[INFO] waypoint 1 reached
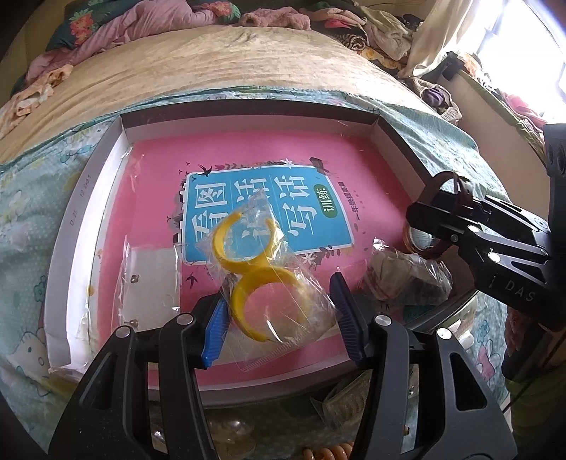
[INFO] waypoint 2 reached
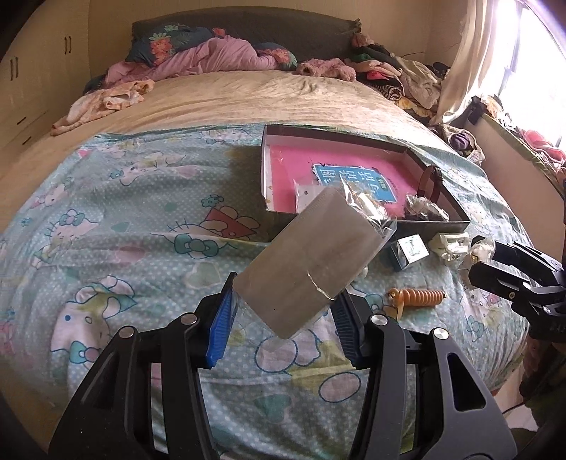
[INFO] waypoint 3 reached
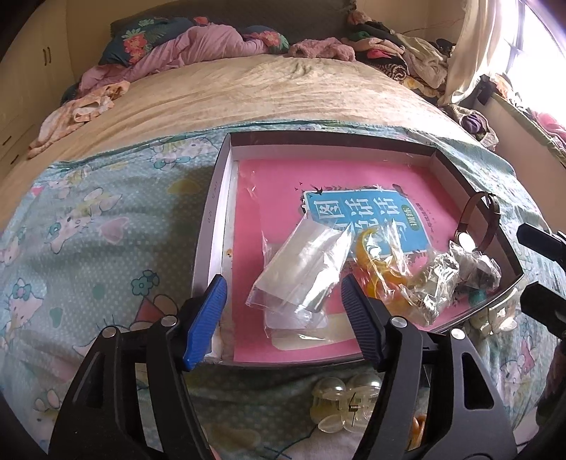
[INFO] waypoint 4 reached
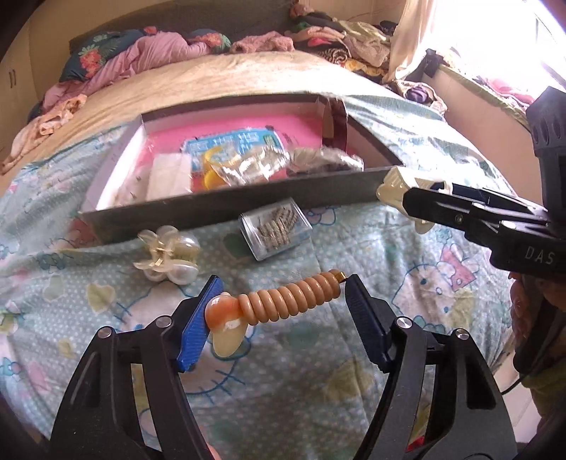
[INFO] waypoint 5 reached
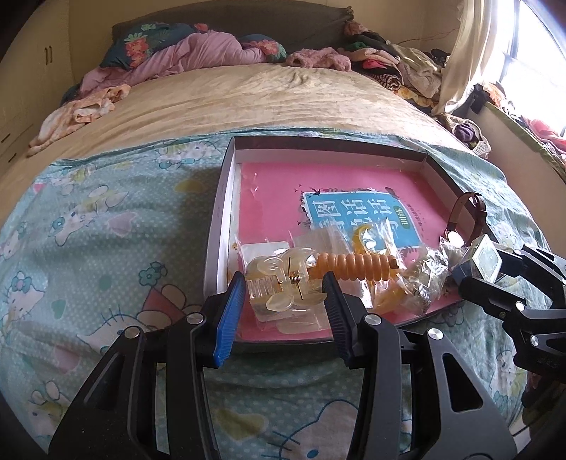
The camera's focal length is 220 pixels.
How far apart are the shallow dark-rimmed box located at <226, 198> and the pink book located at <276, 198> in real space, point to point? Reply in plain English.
Straight line: 5.5 centimeters.

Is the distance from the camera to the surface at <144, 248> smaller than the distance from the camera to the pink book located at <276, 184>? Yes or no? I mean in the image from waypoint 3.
Yes

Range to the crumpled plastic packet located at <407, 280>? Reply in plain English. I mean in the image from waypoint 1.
The camera is 11.9 centimeters from the crumpled plastic packet located at <407, 280>.

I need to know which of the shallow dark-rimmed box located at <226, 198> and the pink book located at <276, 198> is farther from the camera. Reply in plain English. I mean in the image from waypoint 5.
The pink book.

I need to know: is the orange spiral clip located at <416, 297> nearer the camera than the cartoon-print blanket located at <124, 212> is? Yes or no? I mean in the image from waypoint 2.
Yes

